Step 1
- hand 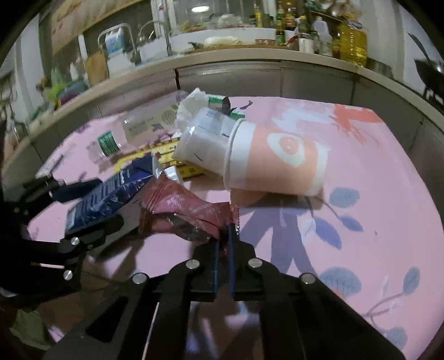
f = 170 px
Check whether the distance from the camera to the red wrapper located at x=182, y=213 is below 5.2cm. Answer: No.
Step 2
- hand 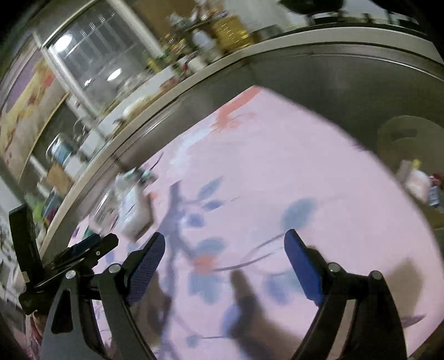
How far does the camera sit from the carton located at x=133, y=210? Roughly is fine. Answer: Close to 26cm.
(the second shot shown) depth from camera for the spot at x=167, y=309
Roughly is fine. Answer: Close to 16cm.
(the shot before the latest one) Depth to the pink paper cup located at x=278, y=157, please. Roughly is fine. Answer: Maybe 12cm.
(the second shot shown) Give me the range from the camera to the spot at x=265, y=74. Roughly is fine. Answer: Roughly 62cm from the viewpoint.
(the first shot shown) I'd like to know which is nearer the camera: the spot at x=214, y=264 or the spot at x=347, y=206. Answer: The spot at x=214, y=264 is closest.
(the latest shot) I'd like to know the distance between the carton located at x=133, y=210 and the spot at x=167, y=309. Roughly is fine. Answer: About 17cm.
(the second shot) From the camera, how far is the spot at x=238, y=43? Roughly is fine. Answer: About 73cm from the camera.
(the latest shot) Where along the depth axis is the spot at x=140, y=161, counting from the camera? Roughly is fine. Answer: About 70cm from the camera.
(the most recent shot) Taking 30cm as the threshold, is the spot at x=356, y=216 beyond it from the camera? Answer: No.
